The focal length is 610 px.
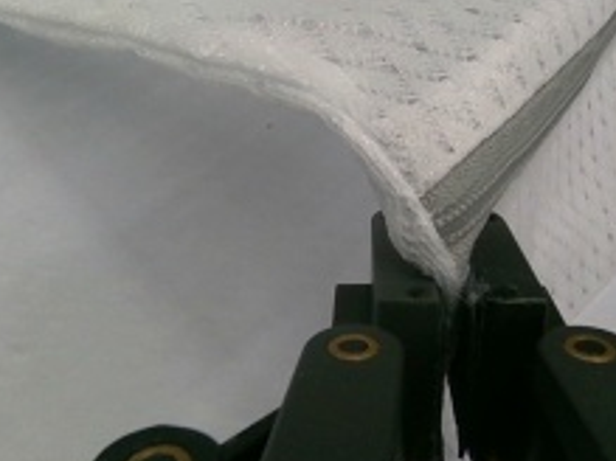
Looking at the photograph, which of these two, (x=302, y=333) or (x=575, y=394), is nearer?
(x=575, y=394)

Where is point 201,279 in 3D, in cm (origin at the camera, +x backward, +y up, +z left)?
(-13.4, -1.1, 2.2)

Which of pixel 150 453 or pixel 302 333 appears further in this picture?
pixel 302 333

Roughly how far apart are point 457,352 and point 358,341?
19mm

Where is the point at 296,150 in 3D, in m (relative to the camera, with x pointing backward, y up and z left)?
(-0.152, 0.020, 0.002)

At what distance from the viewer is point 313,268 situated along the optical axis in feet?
0.47

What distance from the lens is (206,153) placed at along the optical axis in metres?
0.14

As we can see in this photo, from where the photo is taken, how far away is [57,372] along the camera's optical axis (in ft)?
0.39

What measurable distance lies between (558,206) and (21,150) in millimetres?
133

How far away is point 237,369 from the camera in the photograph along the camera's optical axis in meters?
0.13

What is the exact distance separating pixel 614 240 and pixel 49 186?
0.15 metres

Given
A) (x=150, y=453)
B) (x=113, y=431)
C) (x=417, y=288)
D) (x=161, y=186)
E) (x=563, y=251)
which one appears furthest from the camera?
(x=563, y=251)

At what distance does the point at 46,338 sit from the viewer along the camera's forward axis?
122 mm

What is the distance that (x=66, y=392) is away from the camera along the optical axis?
0.12m

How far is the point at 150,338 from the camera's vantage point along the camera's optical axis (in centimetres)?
12.7

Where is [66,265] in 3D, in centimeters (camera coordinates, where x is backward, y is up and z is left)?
(-12.7, -0.7, 4.8)

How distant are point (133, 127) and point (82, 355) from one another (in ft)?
0.17

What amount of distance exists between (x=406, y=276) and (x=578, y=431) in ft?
0.11

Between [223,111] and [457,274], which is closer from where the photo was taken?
[457,274]

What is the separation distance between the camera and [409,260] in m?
0.09

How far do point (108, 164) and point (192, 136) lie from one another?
2.0 centimetres

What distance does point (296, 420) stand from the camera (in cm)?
6.2

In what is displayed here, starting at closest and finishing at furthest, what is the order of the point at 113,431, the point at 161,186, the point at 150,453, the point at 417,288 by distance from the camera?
the point at 150,453
the point at 417,288
the point at 113,431
the point at 161,186
